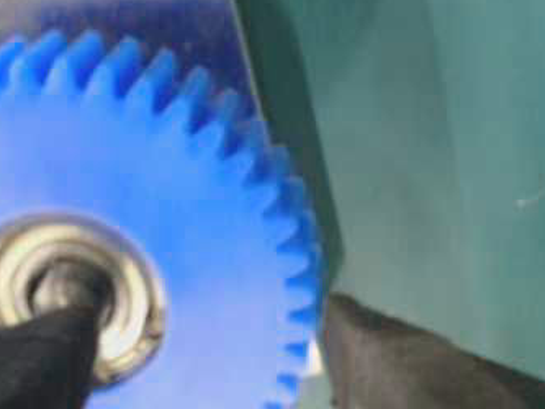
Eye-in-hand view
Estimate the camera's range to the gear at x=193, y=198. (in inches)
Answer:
Roughly 6.7 in from the viewpoint.
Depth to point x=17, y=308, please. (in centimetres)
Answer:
Somewhere near 17.5 cm.
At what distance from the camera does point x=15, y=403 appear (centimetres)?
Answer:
The camera is 11.4 cm from point x=15, y=403.
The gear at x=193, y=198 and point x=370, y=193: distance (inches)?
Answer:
roughly 3.6 in
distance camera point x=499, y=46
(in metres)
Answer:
About 0.242 m.
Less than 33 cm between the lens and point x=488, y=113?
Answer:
Yes.
